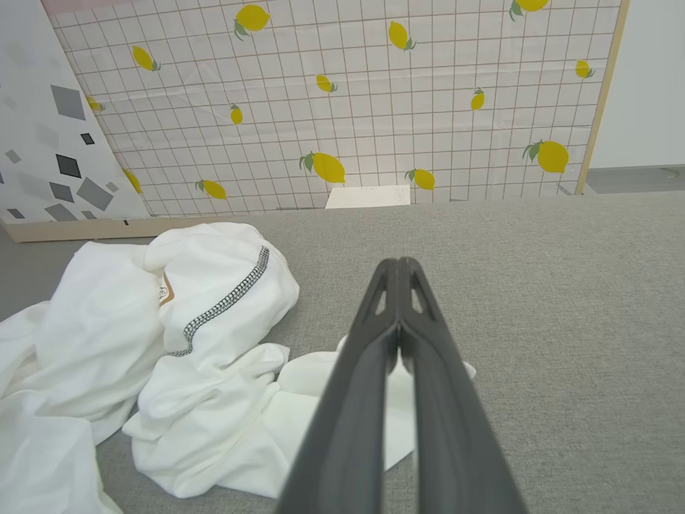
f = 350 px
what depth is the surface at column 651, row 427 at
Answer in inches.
7.2 in
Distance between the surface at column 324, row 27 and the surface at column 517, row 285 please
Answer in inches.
28.2 in
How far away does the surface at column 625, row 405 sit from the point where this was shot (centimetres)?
19.6 cm
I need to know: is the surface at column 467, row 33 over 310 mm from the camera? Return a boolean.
true
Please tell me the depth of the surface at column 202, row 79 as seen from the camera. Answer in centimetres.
84.6 cm
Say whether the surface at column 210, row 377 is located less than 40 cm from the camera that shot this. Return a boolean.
true
